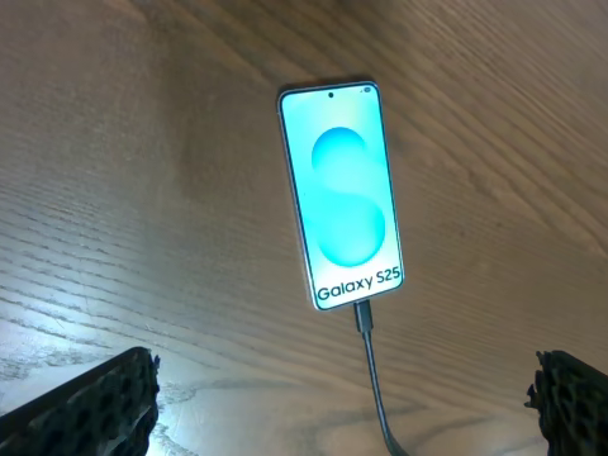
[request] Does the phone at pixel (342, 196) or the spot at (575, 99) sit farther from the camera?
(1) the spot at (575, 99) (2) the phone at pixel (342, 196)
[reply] (1)
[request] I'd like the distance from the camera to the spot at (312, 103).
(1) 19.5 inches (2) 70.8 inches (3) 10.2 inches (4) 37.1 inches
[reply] (3)
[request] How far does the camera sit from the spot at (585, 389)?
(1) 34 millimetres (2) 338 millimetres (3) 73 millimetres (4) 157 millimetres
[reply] (3)
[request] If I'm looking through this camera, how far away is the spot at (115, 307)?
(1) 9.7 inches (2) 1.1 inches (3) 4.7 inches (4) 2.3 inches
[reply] (1)
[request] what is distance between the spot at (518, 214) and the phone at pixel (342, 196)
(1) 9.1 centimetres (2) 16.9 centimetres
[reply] (2)
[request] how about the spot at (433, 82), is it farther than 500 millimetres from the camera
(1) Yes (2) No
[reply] (2)
